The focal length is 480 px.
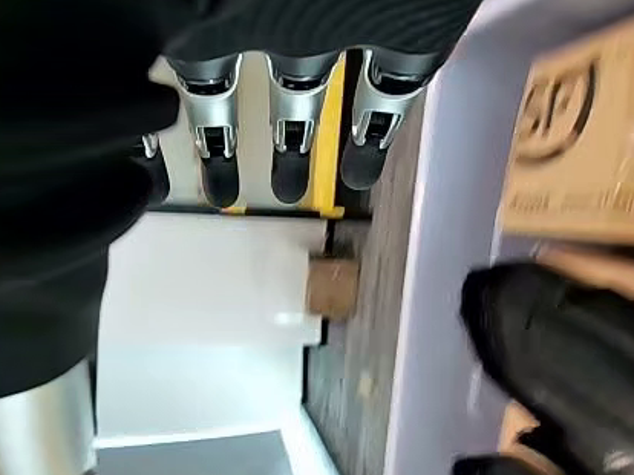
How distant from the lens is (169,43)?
0.212 feet

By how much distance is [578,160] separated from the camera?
0.358 m

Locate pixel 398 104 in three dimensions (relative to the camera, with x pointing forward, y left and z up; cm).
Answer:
(14.3, -2.3, 3.7)

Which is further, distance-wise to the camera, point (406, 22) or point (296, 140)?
point (296, 140)

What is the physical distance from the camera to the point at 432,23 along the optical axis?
0.294 ft

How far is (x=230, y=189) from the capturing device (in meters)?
0.201

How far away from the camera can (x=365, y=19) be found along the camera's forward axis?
0.084m

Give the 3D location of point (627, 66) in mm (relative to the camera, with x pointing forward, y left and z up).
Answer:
(324, -188, 103)

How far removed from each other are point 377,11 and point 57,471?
0.093m

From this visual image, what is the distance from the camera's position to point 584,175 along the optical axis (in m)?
0.352

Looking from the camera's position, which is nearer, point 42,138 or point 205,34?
point 42,138

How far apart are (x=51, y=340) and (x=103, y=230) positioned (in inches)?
0.78

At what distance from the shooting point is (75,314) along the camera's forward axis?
7.0 cm

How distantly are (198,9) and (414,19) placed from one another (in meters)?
0.040

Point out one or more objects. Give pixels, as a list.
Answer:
- small cardboard box (334,285)

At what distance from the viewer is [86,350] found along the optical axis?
0.076 m

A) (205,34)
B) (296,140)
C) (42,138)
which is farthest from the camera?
(296,140)
